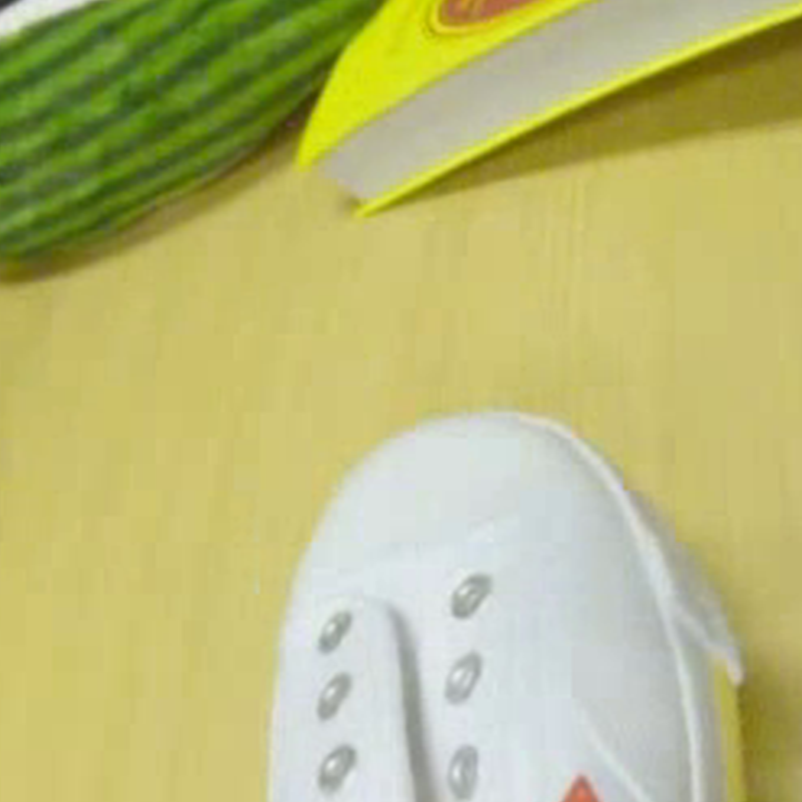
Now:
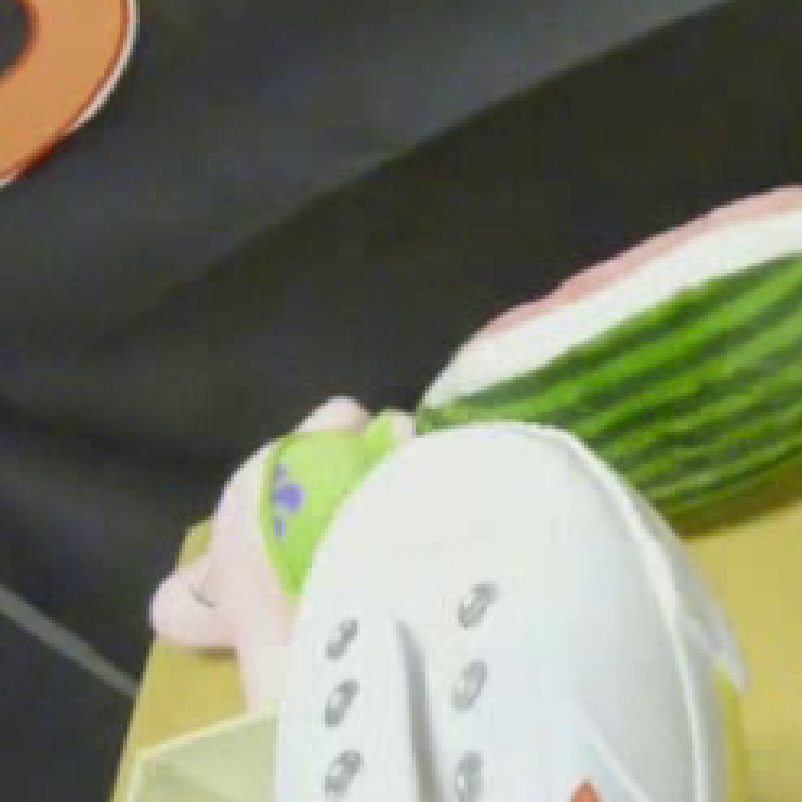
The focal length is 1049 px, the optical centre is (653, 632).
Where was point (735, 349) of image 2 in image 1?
[31, 87]
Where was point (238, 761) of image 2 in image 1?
out of view
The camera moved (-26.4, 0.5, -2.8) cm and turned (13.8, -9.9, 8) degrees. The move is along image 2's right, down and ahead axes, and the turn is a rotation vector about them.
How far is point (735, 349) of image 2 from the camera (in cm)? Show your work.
Match in image 1: (31, 87)
Lens distortion: too large to triangulate
Depth by eye ≈ 43.8 cm
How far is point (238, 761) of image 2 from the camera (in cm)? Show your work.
Match in image 1: out of view, so can't triangulate
Depth by eye ≈ 35.9 cm
